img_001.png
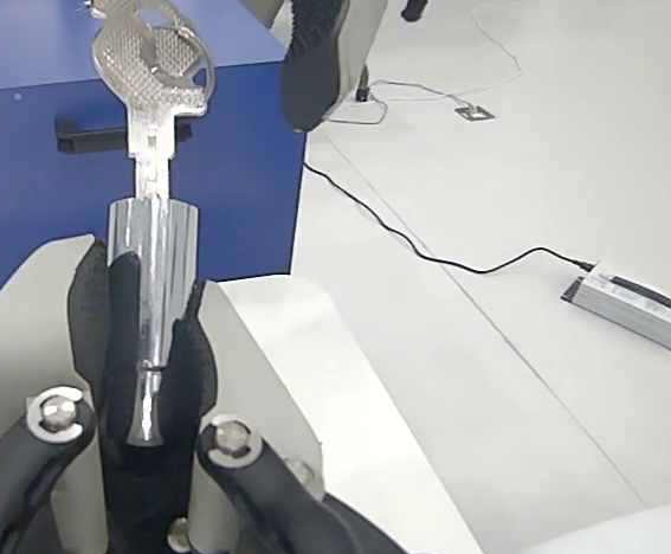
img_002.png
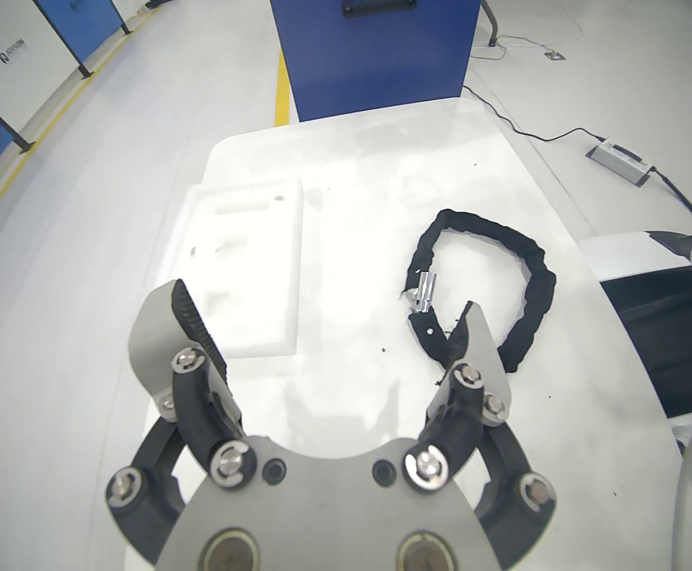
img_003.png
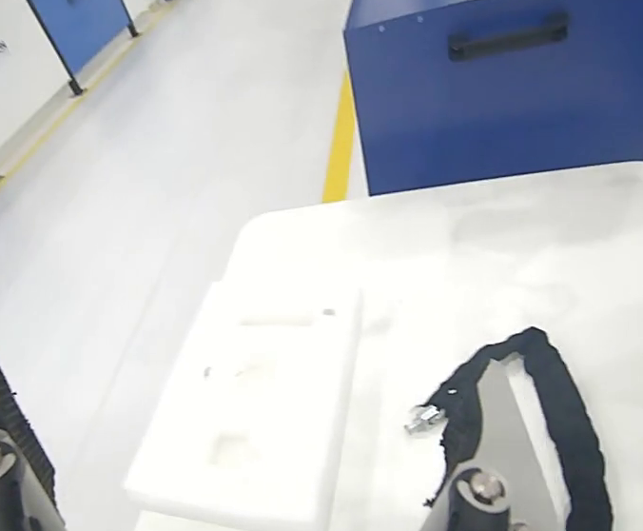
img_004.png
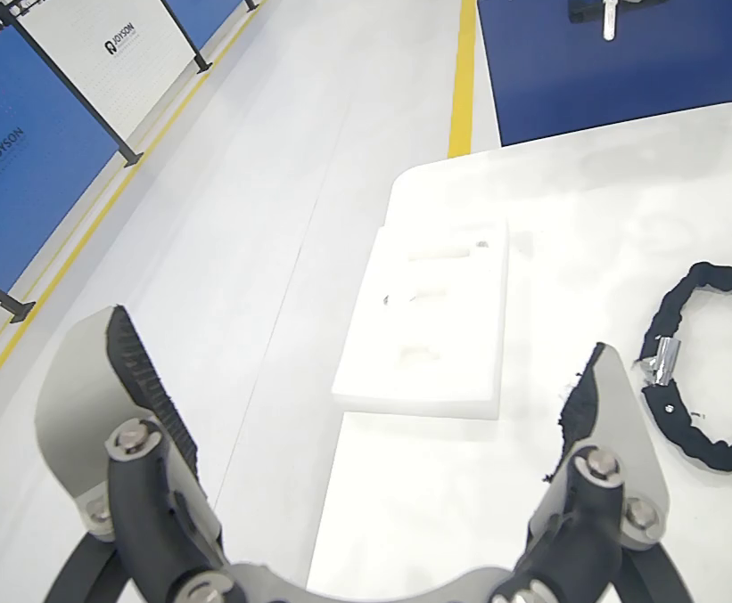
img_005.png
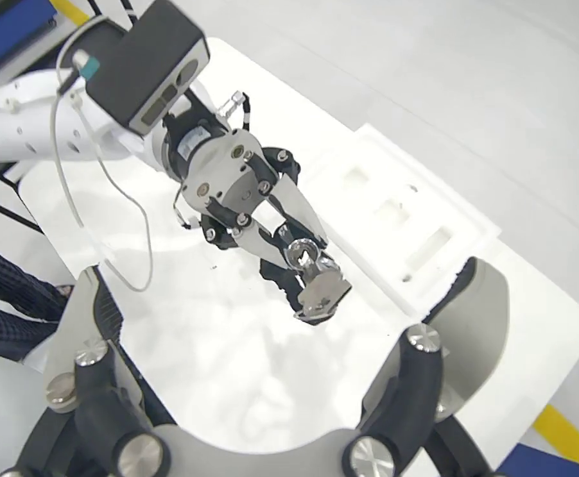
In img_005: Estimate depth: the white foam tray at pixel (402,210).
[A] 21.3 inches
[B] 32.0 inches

A

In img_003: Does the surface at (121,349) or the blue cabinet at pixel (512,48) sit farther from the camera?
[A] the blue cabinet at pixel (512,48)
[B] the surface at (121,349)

B

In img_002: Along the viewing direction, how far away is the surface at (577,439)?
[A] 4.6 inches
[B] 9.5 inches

B

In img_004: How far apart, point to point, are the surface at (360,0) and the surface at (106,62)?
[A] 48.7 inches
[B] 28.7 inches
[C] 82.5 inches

C

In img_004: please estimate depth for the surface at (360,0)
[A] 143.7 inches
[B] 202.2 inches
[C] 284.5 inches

A

